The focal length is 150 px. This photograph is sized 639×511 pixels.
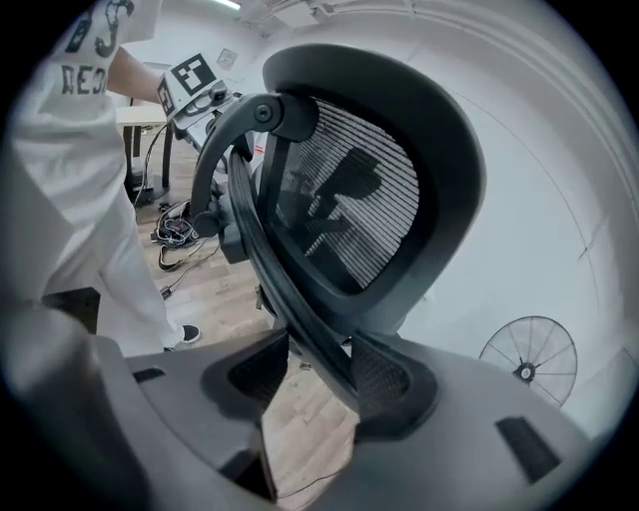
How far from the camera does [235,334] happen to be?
0.82 meters

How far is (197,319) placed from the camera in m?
0.72

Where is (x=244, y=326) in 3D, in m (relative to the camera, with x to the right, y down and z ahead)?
(-0.508, 0.484, 0.881)

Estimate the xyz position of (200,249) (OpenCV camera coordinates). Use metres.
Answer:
(-0.957, -0.043, 1.008)

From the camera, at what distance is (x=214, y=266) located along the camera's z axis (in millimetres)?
1002

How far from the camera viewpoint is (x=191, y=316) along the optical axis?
711 mm

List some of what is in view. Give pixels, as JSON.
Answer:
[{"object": "frame bar", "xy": [291, 300]}]

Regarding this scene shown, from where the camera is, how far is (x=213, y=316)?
79.7 centimetres

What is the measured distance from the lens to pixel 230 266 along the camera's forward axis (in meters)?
1.09

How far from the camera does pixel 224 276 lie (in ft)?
3.30

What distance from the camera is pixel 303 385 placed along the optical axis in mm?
832
